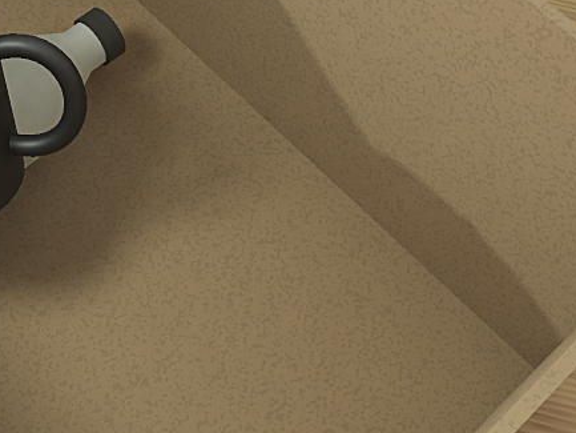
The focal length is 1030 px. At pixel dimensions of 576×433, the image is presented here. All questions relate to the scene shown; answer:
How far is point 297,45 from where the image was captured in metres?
0.529

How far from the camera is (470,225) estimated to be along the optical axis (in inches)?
20.22

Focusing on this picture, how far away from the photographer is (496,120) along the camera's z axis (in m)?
0.445

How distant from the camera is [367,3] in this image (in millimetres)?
462

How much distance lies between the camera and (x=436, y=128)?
0.483 m

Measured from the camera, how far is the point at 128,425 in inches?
20.32
